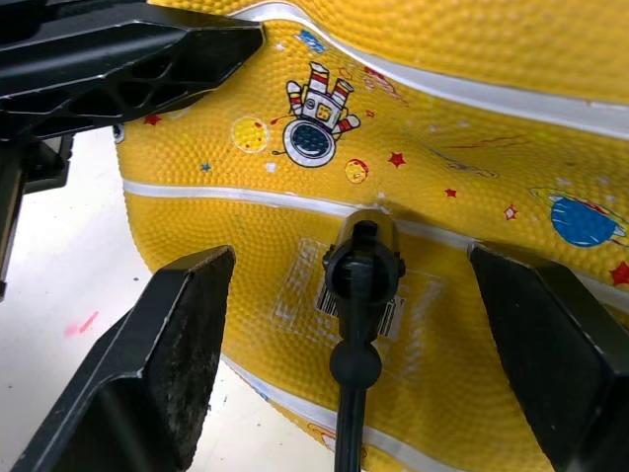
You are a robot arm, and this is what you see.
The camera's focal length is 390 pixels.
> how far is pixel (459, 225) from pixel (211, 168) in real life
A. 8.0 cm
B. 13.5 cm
A.
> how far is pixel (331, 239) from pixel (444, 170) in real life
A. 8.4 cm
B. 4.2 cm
B.
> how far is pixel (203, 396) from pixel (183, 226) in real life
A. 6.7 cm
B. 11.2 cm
A.
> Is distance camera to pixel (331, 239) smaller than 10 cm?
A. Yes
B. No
B.
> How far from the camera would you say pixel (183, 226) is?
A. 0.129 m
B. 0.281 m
A.
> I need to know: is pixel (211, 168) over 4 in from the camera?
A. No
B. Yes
B.
